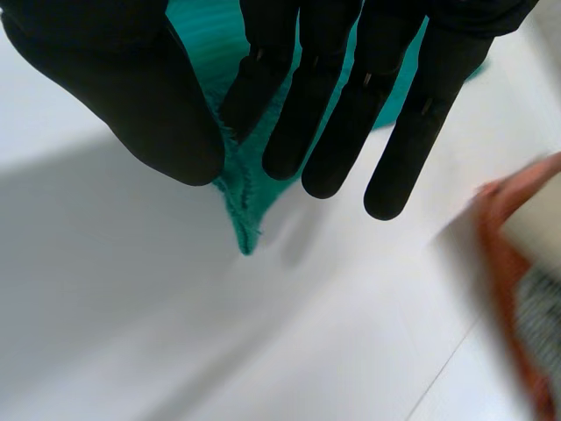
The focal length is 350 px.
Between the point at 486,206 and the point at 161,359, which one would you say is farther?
the point at 486,206

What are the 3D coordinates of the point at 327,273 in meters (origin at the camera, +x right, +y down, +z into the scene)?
(0.028, 0.037, 0.197)

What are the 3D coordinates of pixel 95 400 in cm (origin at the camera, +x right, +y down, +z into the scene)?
(-7.1, 7.6, 13.4)

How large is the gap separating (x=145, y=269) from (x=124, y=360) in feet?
0.124

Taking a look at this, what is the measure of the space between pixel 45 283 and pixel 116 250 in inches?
1.11

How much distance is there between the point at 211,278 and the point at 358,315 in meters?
0.091

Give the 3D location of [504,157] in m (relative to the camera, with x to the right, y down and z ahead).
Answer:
(0.228, -0.050, 0.344)

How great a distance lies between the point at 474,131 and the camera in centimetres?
32.5

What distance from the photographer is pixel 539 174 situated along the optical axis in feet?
0.847

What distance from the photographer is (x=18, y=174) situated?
138 mm

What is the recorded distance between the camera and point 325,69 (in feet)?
0.458

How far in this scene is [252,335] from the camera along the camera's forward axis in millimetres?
169

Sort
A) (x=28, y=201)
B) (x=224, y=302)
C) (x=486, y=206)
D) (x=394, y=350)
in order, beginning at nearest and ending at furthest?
(x=28, y=201) → (x=224, y=302) → (x=394, y=350) → (x=486, y=206)

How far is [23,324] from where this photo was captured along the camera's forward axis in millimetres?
129

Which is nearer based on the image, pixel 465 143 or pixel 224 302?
pixel 224 302

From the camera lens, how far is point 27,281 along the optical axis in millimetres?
132

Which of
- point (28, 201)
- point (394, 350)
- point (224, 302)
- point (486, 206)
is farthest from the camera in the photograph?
point (486, 206)

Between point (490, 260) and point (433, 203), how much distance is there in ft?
0.227

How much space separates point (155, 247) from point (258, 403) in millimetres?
88

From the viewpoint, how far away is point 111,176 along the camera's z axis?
154mm

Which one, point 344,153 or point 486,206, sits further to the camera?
point 486,206

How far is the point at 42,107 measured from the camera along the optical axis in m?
0.147

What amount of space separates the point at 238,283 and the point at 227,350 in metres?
0.031
